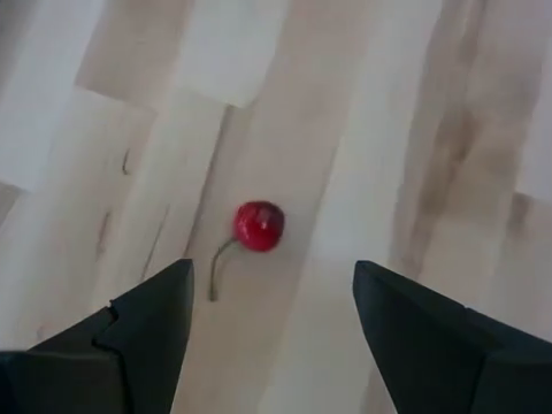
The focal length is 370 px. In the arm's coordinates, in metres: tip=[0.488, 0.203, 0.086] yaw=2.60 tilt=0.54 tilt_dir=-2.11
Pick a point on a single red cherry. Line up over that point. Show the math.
Single red cherry: pixel (259, 225)
Spot straight below the gripper: (264, 277)
Error right in the image ≈ -0.003 m
Error up in the image ≈ 0.022 m
Image right, in the arm's axes = (cos(yaw), sin(yaw)) = (cos(2.60), sin(2.60)) = (-0.857, 0.516)
Image up, in the arm's axes = (-sin(yaw), cos(yaw)) = (-0.516, -0.857)
Move = error right × image right + error up × image up = -0.003 × (-0.857, 0.516) + 0.022 × (-0.516, -0.857) = (-0.009, -0.020) m
Goal = tip + move = (0.488, 0.203) + (-0.009, -0.020) = (0.479, 0.183) m
Distance to move = √((-0.009)² + (-0.020)²) = 0.022 m
Lined up before the move (within 0.02 m)? 0.022 ≥ 0.02, so no
